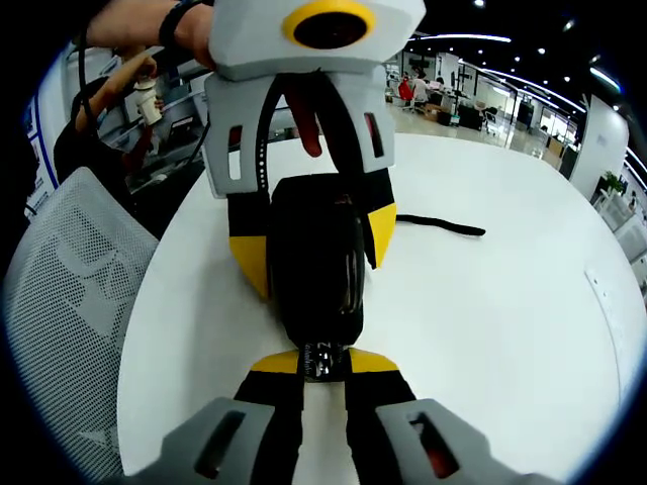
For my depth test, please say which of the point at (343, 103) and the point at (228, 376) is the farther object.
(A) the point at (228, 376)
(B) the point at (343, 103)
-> (A)
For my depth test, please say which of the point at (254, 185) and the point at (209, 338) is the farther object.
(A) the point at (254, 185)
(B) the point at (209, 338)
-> (B)
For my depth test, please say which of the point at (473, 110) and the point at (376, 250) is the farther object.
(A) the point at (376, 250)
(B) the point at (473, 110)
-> (B)
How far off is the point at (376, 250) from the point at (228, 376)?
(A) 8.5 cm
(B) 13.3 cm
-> (B)
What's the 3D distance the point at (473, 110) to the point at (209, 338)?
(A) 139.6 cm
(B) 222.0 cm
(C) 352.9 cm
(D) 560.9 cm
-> (D)
